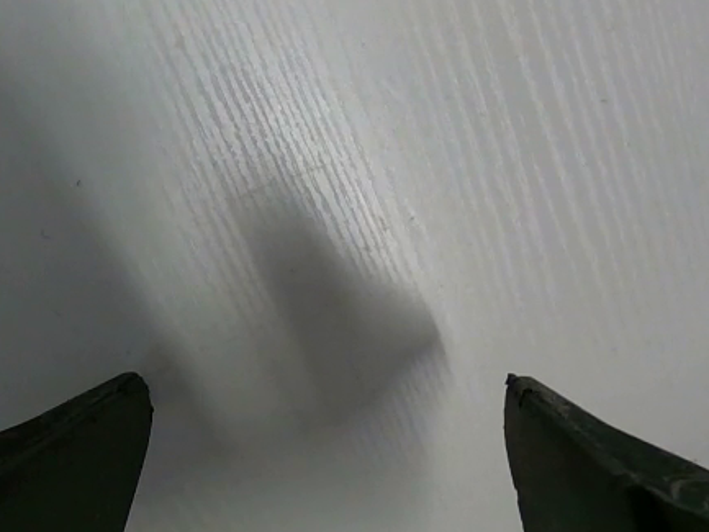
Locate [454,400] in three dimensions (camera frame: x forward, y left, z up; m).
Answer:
(0.176, -0.028, -0.037)

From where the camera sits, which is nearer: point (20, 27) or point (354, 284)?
point (20, 27)

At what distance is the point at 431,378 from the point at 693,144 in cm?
10.1

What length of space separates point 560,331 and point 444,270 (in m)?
0.042

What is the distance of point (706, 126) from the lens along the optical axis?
0.611 feet

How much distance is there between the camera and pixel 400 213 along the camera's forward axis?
16.2 cm

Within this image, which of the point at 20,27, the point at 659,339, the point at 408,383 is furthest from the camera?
the point at 659,339

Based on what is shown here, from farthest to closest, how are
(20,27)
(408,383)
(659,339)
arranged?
(659,339)
(408,383)
(20,27)

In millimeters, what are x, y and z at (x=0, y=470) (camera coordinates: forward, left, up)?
(85, 49, -28)

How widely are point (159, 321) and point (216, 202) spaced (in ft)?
0.101

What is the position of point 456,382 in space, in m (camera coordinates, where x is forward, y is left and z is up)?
(0.176, -0.028, -0.032)

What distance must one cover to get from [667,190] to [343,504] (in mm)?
128

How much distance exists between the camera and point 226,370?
155 mm

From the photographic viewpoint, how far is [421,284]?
0.548ft

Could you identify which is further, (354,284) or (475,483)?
(475,483)

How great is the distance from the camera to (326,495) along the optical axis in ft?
0.555

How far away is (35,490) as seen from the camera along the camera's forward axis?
0.305ft

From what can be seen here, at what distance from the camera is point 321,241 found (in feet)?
0.514

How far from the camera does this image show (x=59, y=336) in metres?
0.142

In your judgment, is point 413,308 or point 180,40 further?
point 413,308

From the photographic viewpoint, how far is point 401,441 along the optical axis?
0.569ft

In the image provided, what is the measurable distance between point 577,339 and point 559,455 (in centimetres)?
8.4
